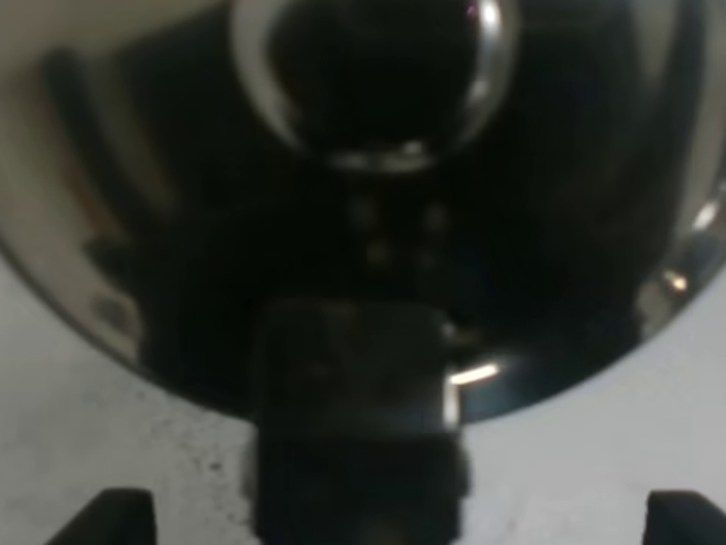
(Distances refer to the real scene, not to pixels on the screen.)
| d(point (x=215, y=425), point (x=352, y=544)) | 0.103 m |
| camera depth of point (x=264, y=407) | 0.085 m |
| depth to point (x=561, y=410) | 0.186 m |
